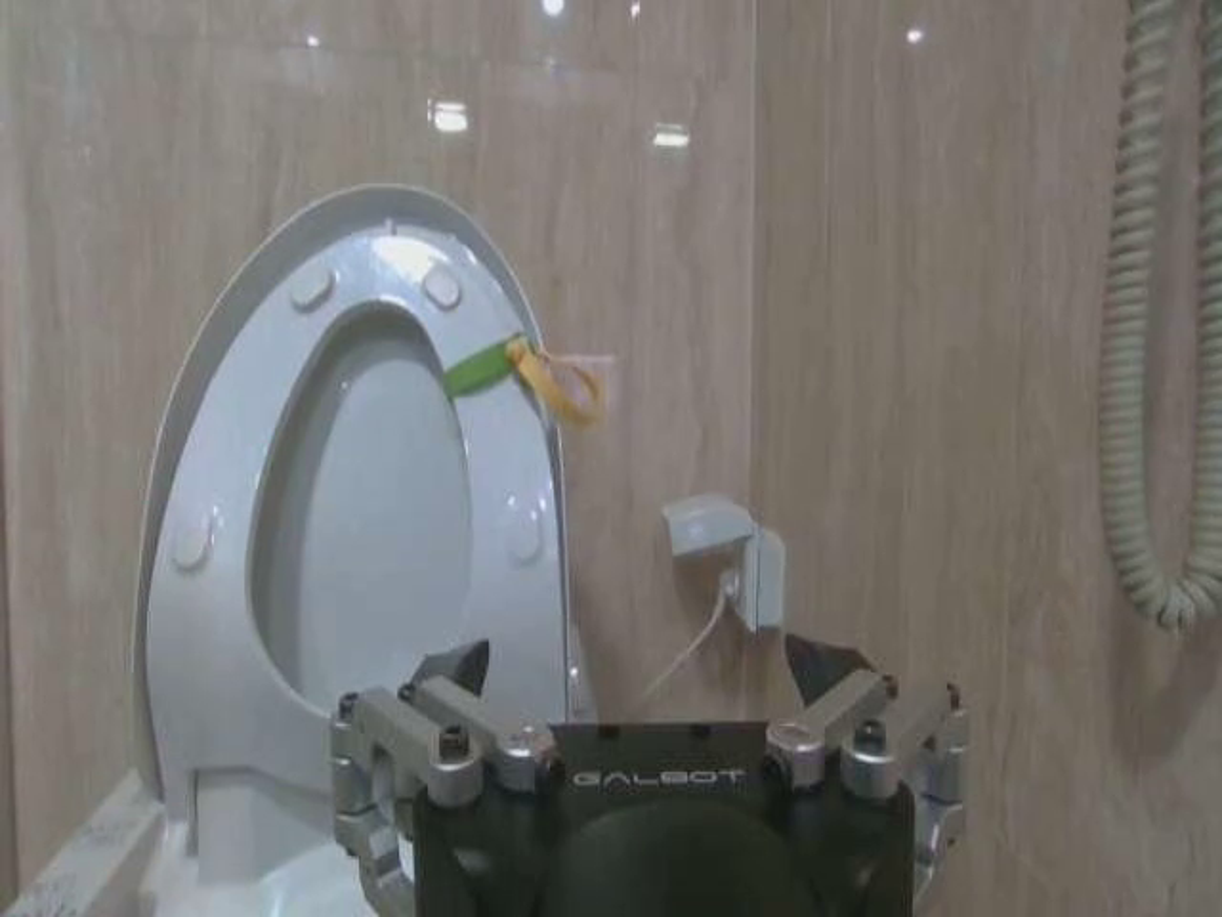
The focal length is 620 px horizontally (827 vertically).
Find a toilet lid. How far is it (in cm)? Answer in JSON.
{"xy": [350, 524], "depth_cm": 62.3}
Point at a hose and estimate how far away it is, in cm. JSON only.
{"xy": [1180, 600], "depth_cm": 29.3}
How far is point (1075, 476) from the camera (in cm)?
37.7
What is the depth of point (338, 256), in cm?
61.8
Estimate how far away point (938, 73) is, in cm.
51.1
